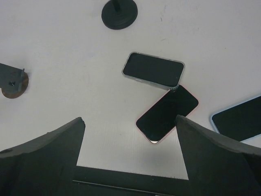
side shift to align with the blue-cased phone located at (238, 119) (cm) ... right by 22.8
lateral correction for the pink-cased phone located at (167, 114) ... right
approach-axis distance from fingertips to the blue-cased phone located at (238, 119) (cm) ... 9.8
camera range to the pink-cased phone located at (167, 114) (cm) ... 36.3
